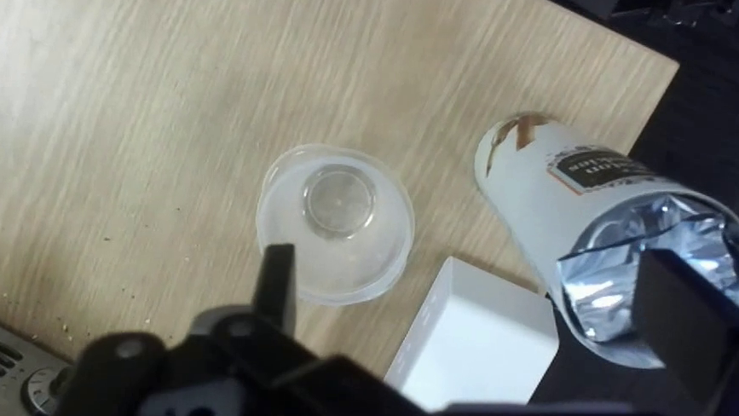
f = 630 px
<question>Distance of point (105,58) relative to point (694,29)? Give it in cm. Answer in JSON.</question>
<answer>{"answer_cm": 106.2}</answer>
<question>Which lies at the greater depth: point (105,58) or point (694,29)? Answer in JSON.</question>
<answer>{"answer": "point (694,29)"}</answer>
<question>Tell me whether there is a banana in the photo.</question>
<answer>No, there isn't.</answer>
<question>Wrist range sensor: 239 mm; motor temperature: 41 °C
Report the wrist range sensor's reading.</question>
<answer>239 mm</answer>
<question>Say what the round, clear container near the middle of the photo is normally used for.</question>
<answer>It is normally used for holding food or drink.</answer>
<question>The foil at (603,291) and point (626,400): how much farther off is the second one? Give it in cm. Answer in JSON.</question>
<answer>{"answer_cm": 109.5}</answer>
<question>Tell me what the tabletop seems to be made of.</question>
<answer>Light-coloured wood or wood laminate.</answer>
